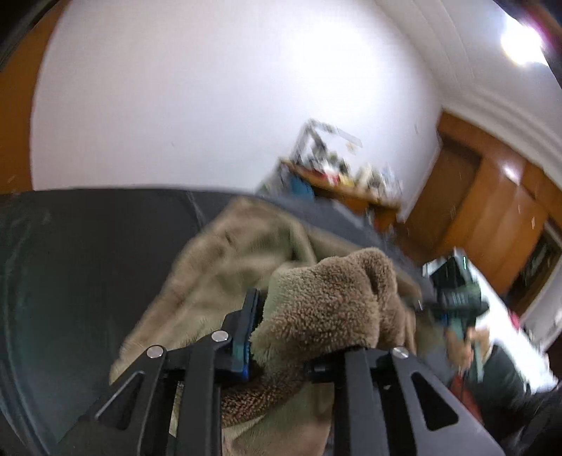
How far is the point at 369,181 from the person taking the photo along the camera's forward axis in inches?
85.10

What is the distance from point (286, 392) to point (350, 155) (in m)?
2.209

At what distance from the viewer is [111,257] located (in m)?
0.263

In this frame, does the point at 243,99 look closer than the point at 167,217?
No

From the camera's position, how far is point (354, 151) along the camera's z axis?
76.52 inches

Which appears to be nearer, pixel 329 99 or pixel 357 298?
pixel 357 298

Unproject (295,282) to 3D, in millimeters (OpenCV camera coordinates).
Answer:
(8, 19, 89)

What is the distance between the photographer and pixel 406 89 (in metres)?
1.748

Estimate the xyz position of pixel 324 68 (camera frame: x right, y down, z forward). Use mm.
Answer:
(364, -1327, 1257)

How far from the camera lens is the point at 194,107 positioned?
1.052 metres

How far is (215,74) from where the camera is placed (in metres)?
0.974

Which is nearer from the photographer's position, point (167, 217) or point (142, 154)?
point (167, 217)

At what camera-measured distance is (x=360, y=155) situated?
2.015m

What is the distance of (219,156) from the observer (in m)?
1.349

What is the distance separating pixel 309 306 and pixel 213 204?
0.486 m

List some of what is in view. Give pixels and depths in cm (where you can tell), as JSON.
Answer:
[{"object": "dark grey cloth", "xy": [88, 262]}, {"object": "fleece garment", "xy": [323, 305], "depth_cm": 7.7}, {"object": "white wall", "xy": [210, 87], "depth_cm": 101.9}, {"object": "cluttered shelf", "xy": [336, 187], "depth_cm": 163.7}]

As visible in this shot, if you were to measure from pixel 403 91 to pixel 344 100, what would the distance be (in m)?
1.074

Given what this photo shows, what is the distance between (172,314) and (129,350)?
3.08 inches
